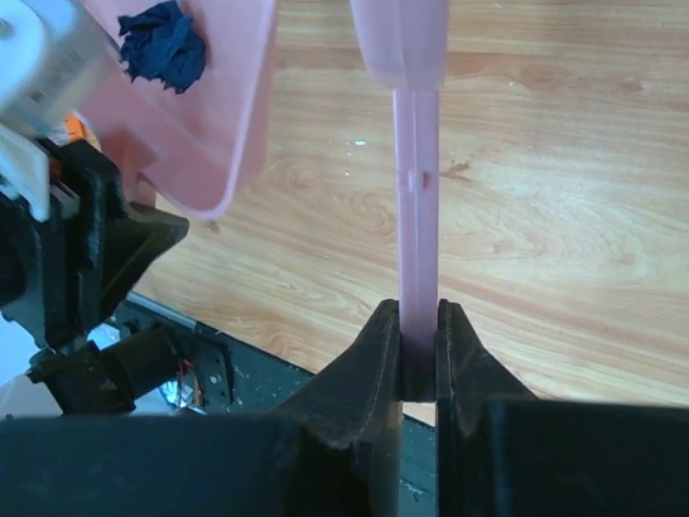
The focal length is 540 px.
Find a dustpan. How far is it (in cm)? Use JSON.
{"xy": [184, 141], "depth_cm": 27.0}
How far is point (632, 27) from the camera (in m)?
0.253
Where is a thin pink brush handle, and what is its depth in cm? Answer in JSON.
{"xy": [414, 101], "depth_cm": 10.5}
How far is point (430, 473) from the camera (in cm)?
4.8
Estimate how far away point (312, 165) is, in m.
0.397
